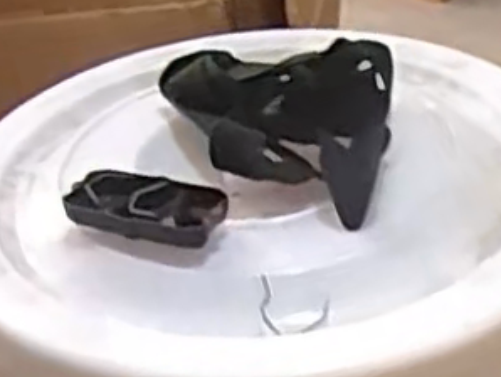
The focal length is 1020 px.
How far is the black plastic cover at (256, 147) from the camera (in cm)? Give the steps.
Endpoints: (159, 89), (392, 89)
True size ≈ 17.5 cm
Size in the image = 392 − 159 = 233 px
Depth = focal length × true size / size in the image = 1020 × 17.5 / 233 = 76.6 cm
